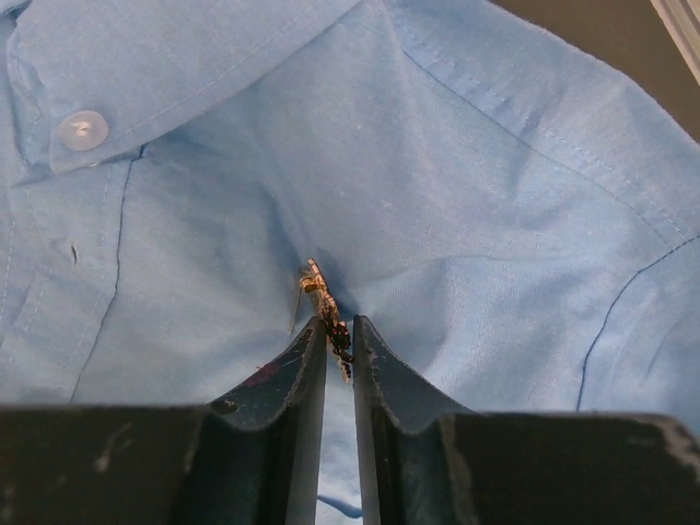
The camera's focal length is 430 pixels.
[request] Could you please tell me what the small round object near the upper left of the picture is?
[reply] A shirt button
[request] The small gold brooch near <326, 312> and the point at <395, 177>: which one is nearer to the camera?
[reply] The point at <395, 177>.
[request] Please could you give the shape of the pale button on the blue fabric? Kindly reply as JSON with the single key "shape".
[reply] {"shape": "round"}
[request] Tell me the distance from the viewpoint to the point at <385, 143>. Give it in meters.
[reply] Approx. 0.115 m.
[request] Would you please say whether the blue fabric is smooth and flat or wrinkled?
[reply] Wrinkled
